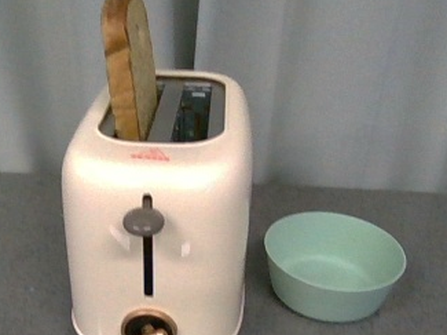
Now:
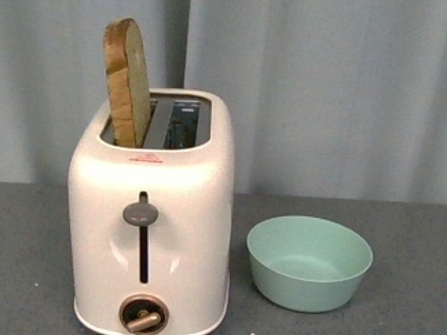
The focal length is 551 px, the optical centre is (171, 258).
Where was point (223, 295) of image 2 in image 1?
[238, 308]
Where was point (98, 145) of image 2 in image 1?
[96, 139]
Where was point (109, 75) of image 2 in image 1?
[108, 56]
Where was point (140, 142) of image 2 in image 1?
[145, 133]
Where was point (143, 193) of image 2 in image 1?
[147, 196]
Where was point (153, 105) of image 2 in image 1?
[159, 89]
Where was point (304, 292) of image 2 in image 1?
[329, 302]
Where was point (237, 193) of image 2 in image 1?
[252, 187]
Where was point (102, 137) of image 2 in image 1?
[101, 129]
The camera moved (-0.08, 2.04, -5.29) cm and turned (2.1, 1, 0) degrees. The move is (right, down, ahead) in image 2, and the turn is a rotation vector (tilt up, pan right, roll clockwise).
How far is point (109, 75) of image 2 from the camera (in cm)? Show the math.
In image 1: (108, 56)
Lens distortion: small
Corrected for the turn = (108, 56) rotated by (-2.1, -1, 0) degrees = (99, 78)
Disparity in x = 99 - 109 = -10 px
Pixels from centre = 99 - 171 = -72 px
Depth = (focal length · move right - pixels from centre · move ahead) / disparity = (551 · (-0.08) - (-72) · (-5.29)) / (-10) = (-44.08 - 380.88) / (-10) = -424.96 / (-10) = 42.5 cm
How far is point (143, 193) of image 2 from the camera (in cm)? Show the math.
In image 1: (147, 196)
Lens distortion: small
Corrected for the turn = (147, 196) rotated by (-2.1, -1, 0) degrees = (137, 216)
Disparity in y = 216 - 193 = 23 px
Pixels from centre = 216 - 258 = -42 px
Depth = (focal length · move down - pixels from centre · move ahead) / disparity = (551 · 2.04 - (-42) · (-5.29)) / 23 = (1124.04 - 222.18) / 23 = 901.86 / 23 = 39.2 cm
